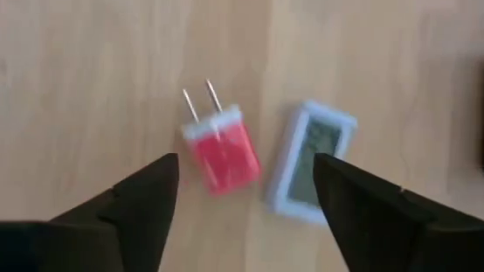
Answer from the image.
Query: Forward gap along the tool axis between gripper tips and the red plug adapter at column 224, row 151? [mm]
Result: 18
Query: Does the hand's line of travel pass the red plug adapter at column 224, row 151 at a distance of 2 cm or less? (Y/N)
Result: Y
